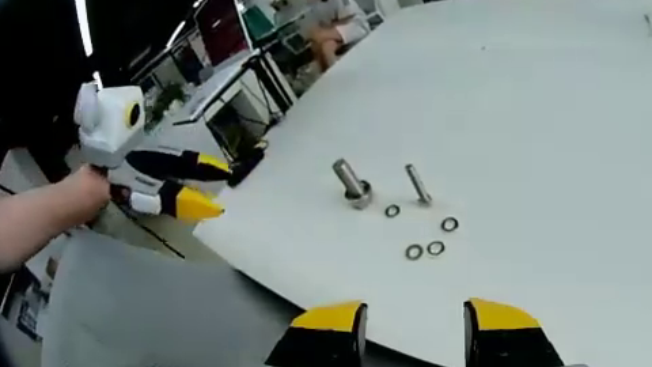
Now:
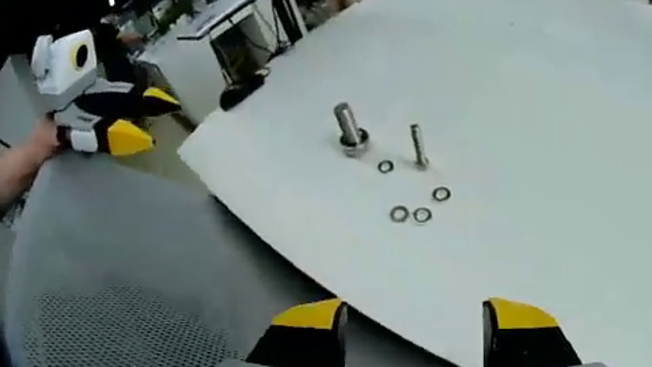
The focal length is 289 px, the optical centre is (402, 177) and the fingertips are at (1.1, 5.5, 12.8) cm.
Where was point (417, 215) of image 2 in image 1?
[431, 249]
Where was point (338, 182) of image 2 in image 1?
[351, 234]
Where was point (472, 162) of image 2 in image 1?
[471, 187]
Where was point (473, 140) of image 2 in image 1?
[469, 166]
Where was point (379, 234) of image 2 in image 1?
[398, 274]
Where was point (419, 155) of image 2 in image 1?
[420, 193]
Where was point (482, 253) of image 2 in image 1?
[500, 269]
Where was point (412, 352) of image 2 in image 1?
out of view
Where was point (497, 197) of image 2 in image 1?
[503, 214]
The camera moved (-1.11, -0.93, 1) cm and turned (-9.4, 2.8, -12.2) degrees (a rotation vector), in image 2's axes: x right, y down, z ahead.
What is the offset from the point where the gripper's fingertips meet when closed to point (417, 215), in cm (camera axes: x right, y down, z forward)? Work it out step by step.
Match in image 1: (431, 249)
Lens distortion: too large to triangulate
Depth by eye ≈ 28.4 cm
Right of the camera = (x - centre x) × depth / focal length = (417 - 402) × 28.4 / 289 = 1.5 cm
Down from the camera = (y - centre y) × depth / focal length = (215 - 177) × 28.4 / 289 = 3.7 cm
Offset = (right, down, depth) - fingertips = (1.5, 3.7, 28.4) - (1.1, 5.5, 12.8) = (0.4, -1.8, 15.6) cm
If I closed now, would that point be between the fingertips? no
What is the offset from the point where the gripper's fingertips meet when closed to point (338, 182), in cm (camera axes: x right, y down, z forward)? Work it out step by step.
Match in image 1: (351, 234)
Lens distortion: small
Without the rotation = (351, 234) rotated by (9.4, -2.8, 12.2) degrees = (331, 173)
Shift in y = 173 - 182 = -9 px, too small to triangulate
Depth by eye ≈ 32.9 cm
Right of the camera = (x - centre x) × depth / focal length = (338 - 402) × 32.9 / 289 = -7.3 cm
Down from the camera = (y - centre y) × depth / focal length = (182 - 177) × 32.9 / 289 = 0.6 cm
Offset = (right, down, depth) - fingertips = (-7.3, 0.6, 32.9) - (1.1, 5.5, 12.8) = (-8.4, -4.9, 20.1) cm
If I closed now, would that point be between the fingertips? no
